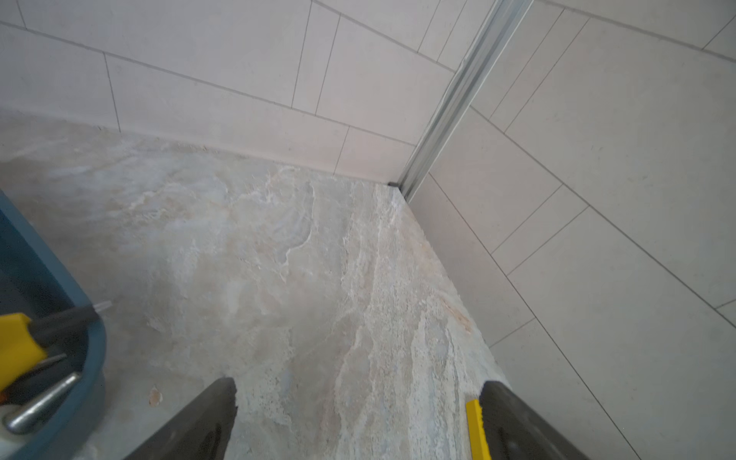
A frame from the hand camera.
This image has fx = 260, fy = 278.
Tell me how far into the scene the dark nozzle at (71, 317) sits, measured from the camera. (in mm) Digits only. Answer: 130
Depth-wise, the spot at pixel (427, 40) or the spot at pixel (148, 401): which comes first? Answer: spot at pixel (148, 401)
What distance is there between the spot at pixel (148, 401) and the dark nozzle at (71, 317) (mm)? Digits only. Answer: 76
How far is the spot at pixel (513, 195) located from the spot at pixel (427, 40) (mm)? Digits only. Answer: 240
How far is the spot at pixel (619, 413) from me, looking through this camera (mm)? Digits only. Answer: 250
